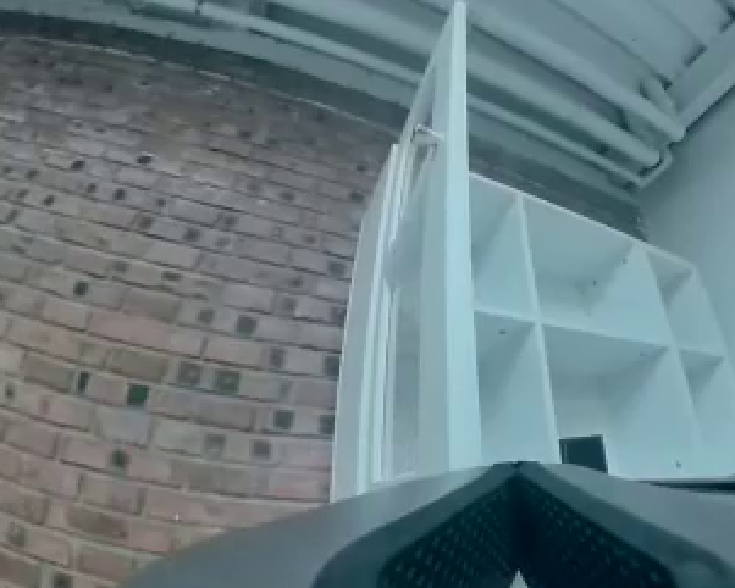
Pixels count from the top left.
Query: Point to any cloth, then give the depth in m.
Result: Not in view.
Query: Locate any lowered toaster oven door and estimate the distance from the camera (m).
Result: Not in frame.
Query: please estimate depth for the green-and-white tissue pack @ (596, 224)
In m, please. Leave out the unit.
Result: Not visible.
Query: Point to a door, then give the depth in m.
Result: (428, 276), 0.226 meters
